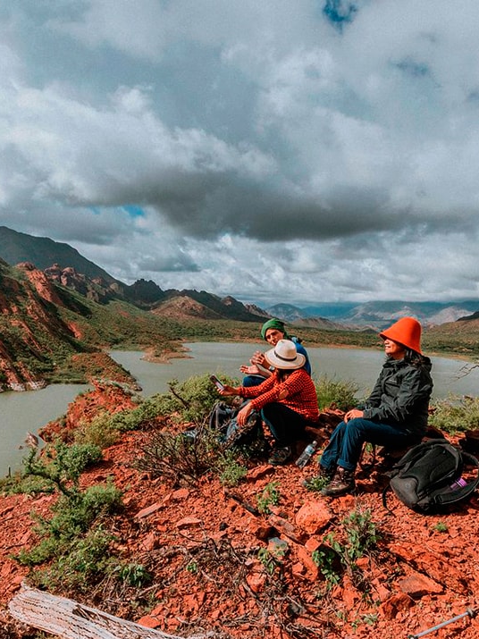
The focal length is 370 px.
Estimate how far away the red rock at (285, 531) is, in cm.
303.5
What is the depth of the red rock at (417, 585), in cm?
242.2
